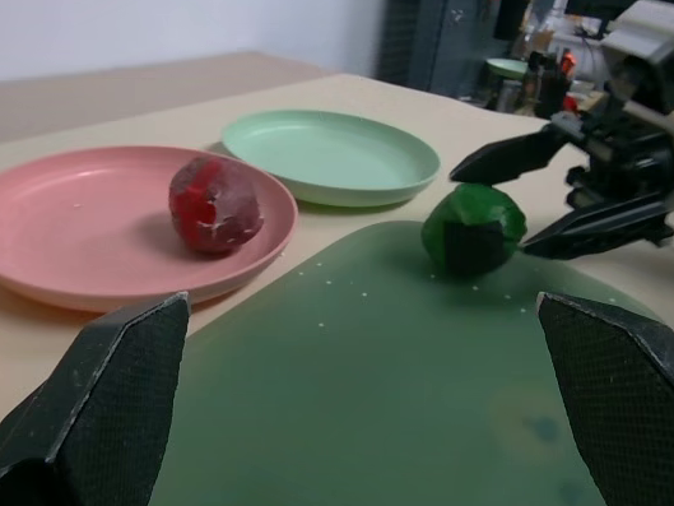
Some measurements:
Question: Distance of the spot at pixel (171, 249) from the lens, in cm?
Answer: Roughly 29.9 centimeters.

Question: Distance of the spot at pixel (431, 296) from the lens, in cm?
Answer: Roughly 29.1 centimeters.

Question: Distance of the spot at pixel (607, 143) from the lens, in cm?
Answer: Roughly 30.3 centimeters.

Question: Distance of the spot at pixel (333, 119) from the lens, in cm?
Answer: Roughly 52.5 centimeters.

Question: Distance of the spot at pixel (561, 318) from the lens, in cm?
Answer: Roughly 9.3 centimeters.

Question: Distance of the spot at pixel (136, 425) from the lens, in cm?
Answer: Roughly 7.2 centimeters.

